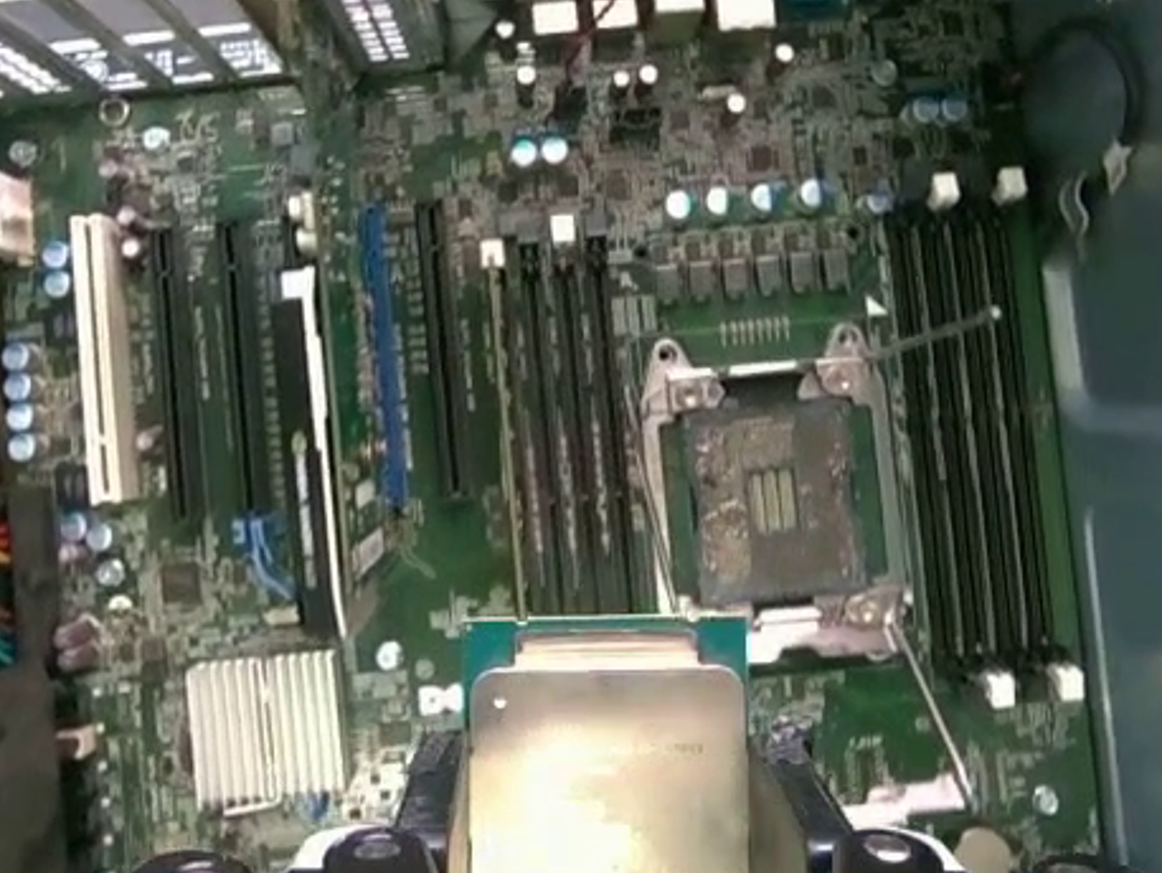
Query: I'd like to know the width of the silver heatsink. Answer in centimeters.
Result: 4.5
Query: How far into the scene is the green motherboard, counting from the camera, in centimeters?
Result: 31.0
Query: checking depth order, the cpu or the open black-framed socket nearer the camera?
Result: cpu
